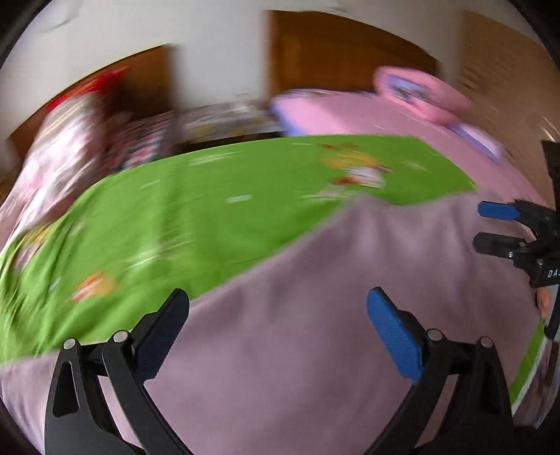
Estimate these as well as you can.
Question: Please tell me whether the pants at (x=315, y=350) or pixel (x=156, y=68) is farther from the camera.
[A] the pants at (x=315, y=350) [B] pixel (x=156, y=68)
Answer: [B] pixel (x=156, y=68)

Question: The green sheet at (x=210, y=210) — depth?
[A] 24cm [B] 5cm [C] 14cm [D] 8cm
Answer: [A] 24cm

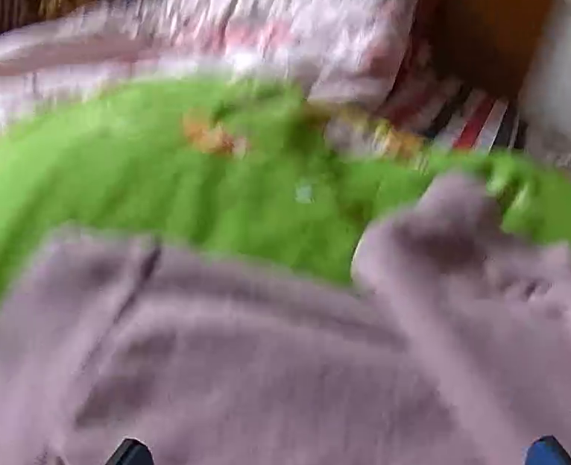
Question: Please tell me whether pixel (x=305, y=83) or the wooden headboard at (x=493, y=20) is farther from the camera.
[A] pixel (x=305, y=83) [B] the wooden headboard at (x=493, y=20)
Answer: [B] the wooden headboard at (x=493, y=20)

Question: The pink quilt at (x=45, y=65) — depth?
[A] 121cm [B] 83cm
Answer: [B] 83cm

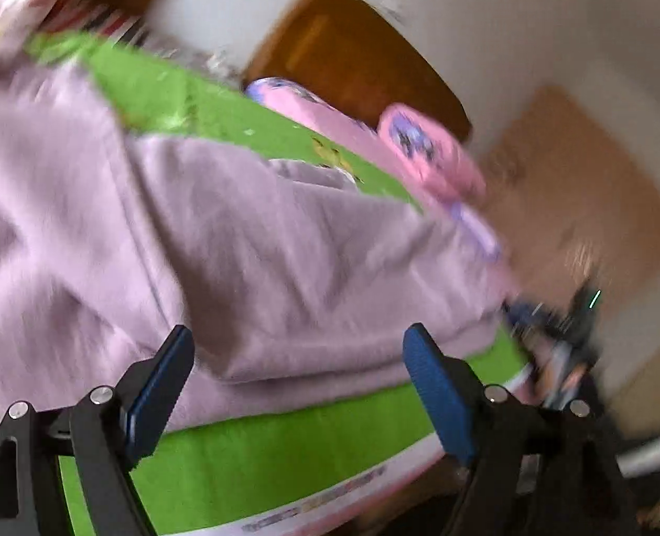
Question: Please tell me whether the bright green sheet at (x=249, y=468) or the pink pillow at (x=428, y=153) is farther from the camera.
[A] the pink pillow [B] the bright green sheet
Answer: [A] the pink pillow

Question: Pixel (x=369, y=51) — depth?
[A] 149cm [B] 299cm [C] 211cm [D] 105cm
Answer: [A] 149cm

